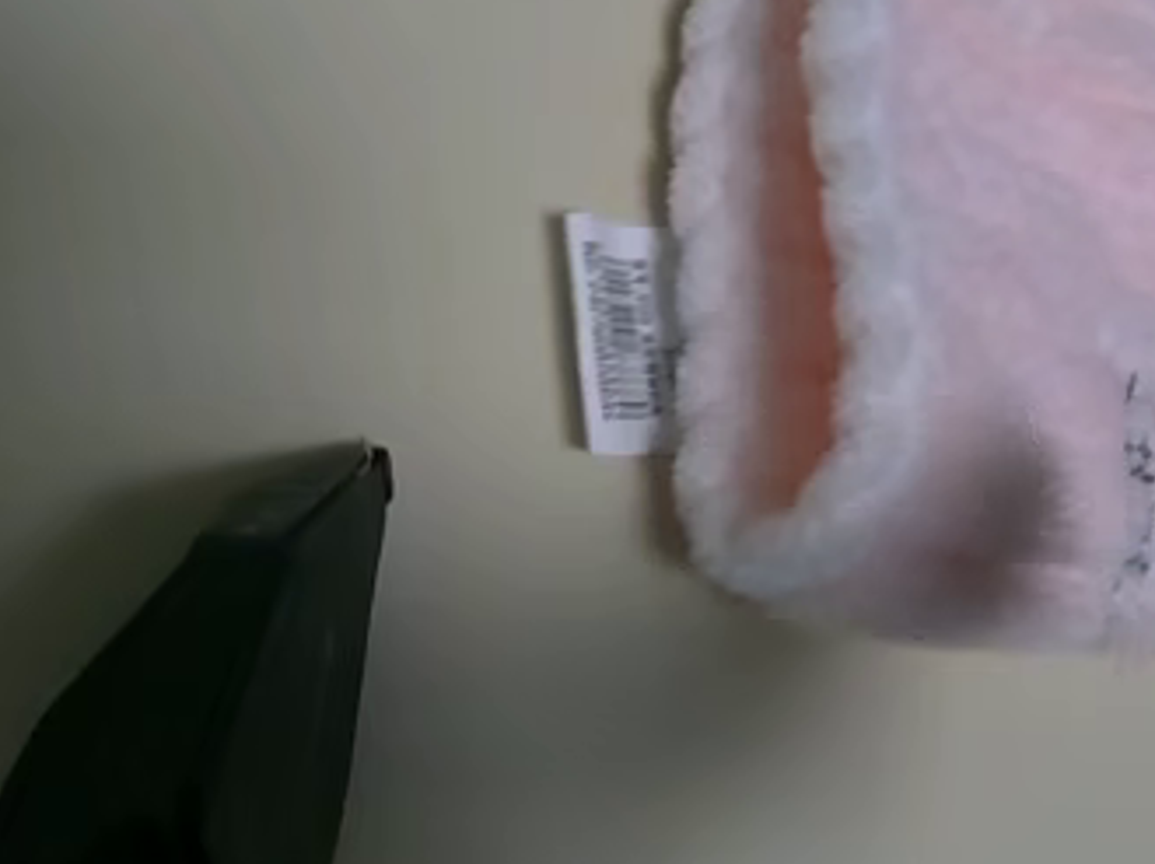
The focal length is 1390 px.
[request] Which one is closer up, the towel located at (1093, 162) or the white tag?
[reply] the white tag
[request] Quick question, how long is the white tag?
[reply] 25 millimetres
[request] Q: distance between the towel located at (1093, 162) and the white tag located at (621, 260)?
[reply] 70 millimetres
